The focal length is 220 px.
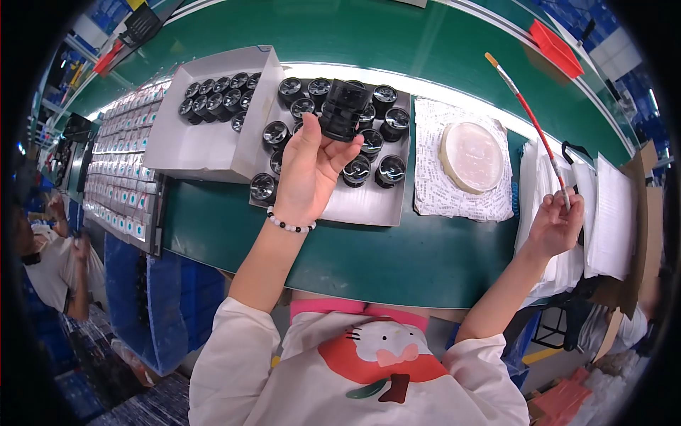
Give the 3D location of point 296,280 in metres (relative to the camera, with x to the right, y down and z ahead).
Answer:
(-0.076, 0.092, 0.304)

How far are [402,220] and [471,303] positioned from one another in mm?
192

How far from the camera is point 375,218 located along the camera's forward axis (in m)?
0.305

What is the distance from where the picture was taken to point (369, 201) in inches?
12.16

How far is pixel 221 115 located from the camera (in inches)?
11.78

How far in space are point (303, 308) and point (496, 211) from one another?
467 millimetres

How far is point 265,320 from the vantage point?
0.260 metres

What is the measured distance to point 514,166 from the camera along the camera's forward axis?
12.48 inches

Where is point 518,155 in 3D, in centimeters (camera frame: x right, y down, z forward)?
(33.3, -12.1, 31.9)

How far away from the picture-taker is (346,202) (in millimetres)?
306

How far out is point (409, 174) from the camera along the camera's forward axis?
1.038 ft

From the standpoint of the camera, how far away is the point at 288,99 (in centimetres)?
28.4

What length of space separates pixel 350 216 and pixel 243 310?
0.197 meters

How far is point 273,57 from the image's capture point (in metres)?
0.242

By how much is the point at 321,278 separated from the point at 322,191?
0.145 metres

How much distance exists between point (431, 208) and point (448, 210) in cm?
3.1

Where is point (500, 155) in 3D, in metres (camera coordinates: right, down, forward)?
(0.267, -0.108, 0.304)

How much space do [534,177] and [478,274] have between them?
198 mm
